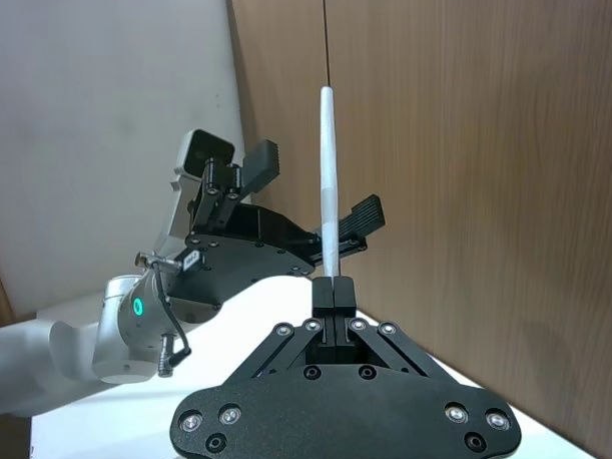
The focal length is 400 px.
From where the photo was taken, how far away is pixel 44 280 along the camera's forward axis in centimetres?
81.1

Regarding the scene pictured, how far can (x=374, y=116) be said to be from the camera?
1.784 ft

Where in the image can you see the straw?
(328,181)

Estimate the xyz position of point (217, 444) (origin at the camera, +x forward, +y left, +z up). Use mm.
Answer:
(99, 22, -55)

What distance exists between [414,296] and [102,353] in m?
0.408

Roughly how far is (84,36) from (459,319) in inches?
31.41

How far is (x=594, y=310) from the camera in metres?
0.365

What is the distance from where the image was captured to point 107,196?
2.695 ft

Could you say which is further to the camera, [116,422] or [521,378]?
[116,422]

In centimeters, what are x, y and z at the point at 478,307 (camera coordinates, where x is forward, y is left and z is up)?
(47.8, -21.0, -9.5)

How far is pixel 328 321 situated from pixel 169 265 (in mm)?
155

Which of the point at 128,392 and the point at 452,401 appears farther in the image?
the point at 128,392

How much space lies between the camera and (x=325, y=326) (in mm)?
162

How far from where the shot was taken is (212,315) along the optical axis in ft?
1.031

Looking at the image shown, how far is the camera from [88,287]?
0.859m

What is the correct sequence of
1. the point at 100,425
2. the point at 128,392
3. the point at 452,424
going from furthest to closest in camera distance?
the point at 128,392 → the point at 100,425 → the point at 452,424

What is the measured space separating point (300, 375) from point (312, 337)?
0.106 feet

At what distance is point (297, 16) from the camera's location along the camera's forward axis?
62.8cm
